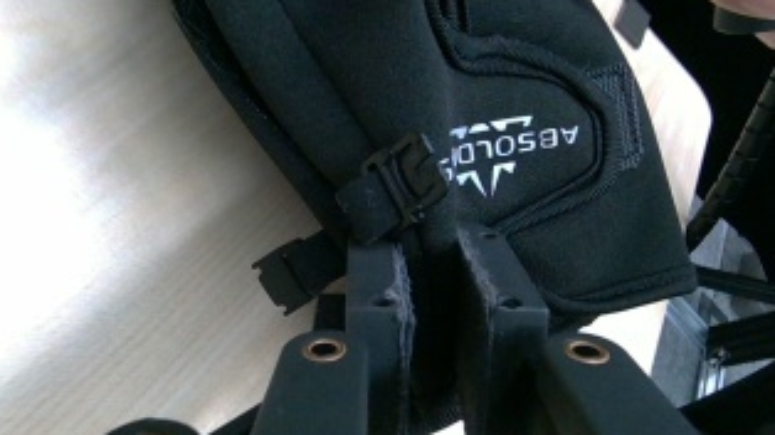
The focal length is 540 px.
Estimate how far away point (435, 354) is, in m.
0.101
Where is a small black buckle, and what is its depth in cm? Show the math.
Location: (406, 164)
Endpoints: (392, 149), (424, 208)
Size in the image = sqrt((424 - 392)^2 + (208 - 149)^2) = 67 px
Actual size: about 1.2 cm
Depth = focal length * actual size / size in the image = 540 * 1.2 / 67 = 9.7 cm
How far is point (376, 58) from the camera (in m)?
0.100
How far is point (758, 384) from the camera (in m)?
0.348
